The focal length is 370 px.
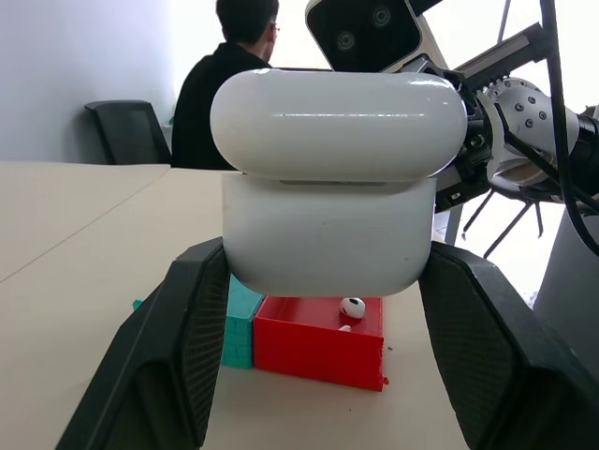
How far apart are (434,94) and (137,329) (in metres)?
0.072

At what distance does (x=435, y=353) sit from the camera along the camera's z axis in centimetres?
8.5

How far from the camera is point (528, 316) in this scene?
0.061 m

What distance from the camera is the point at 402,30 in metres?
0.164

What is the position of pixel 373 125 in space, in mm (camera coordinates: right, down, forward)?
(15, -20, 72)

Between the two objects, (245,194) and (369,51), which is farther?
(369,51)

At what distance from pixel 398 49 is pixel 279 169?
12.5 centimetres

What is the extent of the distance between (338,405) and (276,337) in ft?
0.180

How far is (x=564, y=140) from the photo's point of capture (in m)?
0.201

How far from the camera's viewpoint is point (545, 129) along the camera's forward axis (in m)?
0.227

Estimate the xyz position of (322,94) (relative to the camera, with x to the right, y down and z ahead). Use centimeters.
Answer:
(0.5, -2.6, 7.3)

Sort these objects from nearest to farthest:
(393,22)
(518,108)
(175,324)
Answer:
(175,324)
(393,22)
(518,108)

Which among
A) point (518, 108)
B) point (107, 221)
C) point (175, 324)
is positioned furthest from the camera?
point (107, 221)

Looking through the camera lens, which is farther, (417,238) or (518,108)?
(518,108)

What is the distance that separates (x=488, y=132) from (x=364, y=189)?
0.124 metres

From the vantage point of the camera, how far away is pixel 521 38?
0.163 m

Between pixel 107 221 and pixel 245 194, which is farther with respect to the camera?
pixel 107 221

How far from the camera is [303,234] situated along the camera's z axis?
84mm

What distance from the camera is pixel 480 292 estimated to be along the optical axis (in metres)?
0.067

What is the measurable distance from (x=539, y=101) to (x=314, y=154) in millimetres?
223

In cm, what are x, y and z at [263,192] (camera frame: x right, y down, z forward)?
(-0.8, -0.8, 8.2)

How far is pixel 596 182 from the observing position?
0.250 m

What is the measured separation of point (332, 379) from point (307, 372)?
1.6 centimetres
